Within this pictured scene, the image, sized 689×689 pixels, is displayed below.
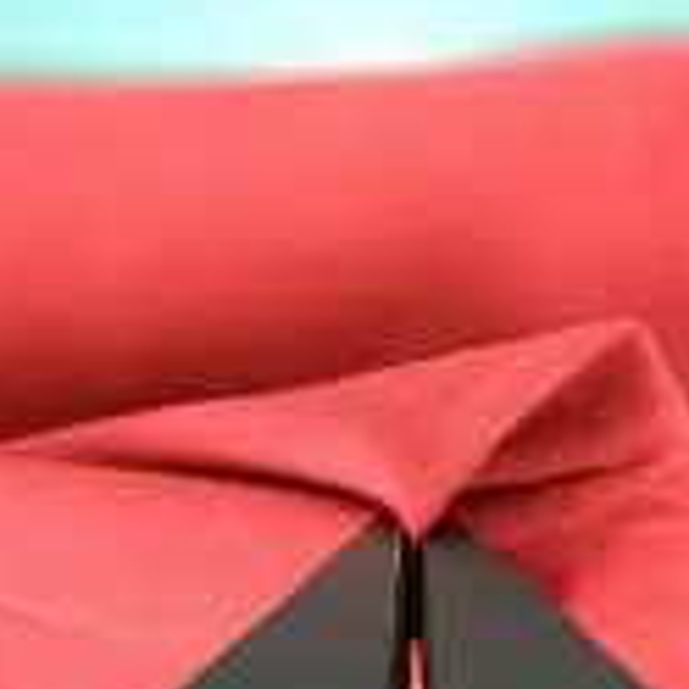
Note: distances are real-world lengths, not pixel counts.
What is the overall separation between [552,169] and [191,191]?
7.7 centimetres

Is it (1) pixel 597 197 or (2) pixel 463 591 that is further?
(1) pixel 597 197

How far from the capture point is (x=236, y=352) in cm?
27.5

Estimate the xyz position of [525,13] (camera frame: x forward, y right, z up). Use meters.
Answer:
(0.286, 0.040, 0.074)

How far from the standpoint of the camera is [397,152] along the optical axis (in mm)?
266

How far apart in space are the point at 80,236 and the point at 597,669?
0.614 ft

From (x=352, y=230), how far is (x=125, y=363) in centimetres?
5.9

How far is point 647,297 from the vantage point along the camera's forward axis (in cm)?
25.6

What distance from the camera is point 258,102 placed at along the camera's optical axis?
0.906ft

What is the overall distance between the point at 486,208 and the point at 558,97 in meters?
0.03

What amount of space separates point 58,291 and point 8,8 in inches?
3.16

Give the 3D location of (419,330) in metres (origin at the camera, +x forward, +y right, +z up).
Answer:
(0.266, 0.016, 0.003)

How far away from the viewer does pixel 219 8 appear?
0.30 m

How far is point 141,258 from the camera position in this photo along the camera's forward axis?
0.28 metres

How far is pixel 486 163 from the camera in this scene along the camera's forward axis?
0.26 m

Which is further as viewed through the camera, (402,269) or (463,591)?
(402,269)

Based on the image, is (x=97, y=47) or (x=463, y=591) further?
(x=97, y=47)

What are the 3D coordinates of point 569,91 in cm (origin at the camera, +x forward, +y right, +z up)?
(26.2, 4.6, 5.2)

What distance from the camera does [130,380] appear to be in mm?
281

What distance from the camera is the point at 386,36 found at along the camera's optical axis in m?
0.29
